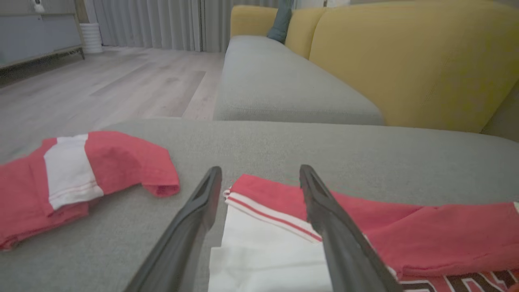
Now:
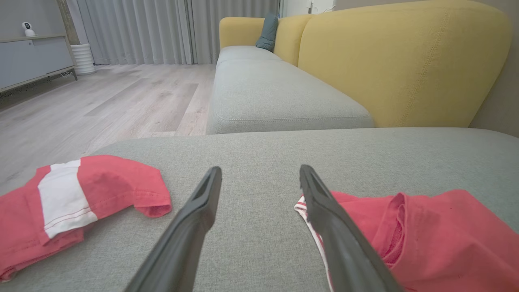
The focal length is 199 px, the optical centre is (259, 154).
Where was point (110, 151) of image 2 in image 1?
[117, 129]
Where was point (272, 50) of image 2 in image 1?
[283, 42]
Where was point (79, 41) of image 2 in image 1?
[88, 20]
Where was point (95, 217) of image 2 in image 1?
[101, 192]
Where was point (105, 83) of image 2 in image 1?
[112, 64]
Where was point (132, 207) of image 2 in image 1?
[139, 184]
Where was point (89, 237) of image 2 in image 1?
[94, 212]
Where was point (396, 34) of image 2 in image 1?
[416, 32]
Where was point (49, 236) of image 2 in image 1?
[53, 207]
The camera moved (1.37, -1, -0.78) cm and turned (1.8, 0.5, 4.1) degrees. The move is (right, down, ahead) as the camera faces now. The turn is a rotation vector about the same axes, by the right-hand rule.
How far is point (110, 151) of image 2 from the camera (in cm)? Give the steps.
In image 1: (117, 129)
Lens distortion: small
Without the rotation = (117, 129) rotated by (-1.8, -0.5, -4.1) degrees = (114, 145)
Shift in y = 145 - 151 = -6 px, too small to triangulate
Depth by eye ≈ 37.7 cm
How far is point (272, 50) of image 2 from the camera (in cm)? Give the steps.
In image 1: (283, 42)
Lens distortion: small
Without the rotation = (283, 42) rotated by (-1.8, -0.5, -4.1) degrees = (273, 49)
Shift in x = 273 - 272 = 1 px, too small to triangulate
Depth by eye ≈ 222.8 cm
